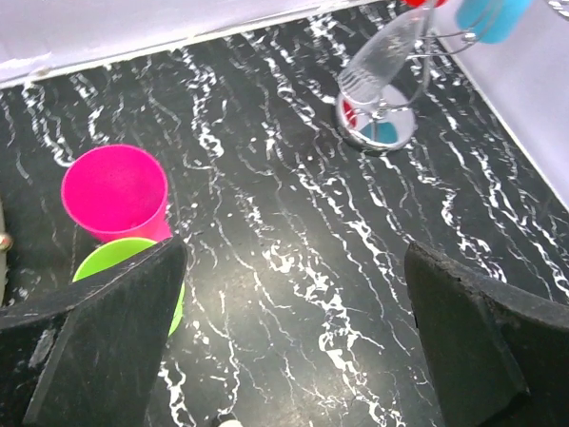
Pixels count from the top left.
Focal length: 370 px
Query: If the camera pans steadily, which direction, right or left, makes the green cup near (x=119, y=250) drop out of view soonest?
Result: right
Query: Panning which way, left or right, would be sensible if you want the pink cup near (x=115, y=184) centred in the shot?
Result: left
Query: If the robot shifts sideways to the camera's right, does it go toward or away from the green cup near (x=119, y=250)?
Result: away from
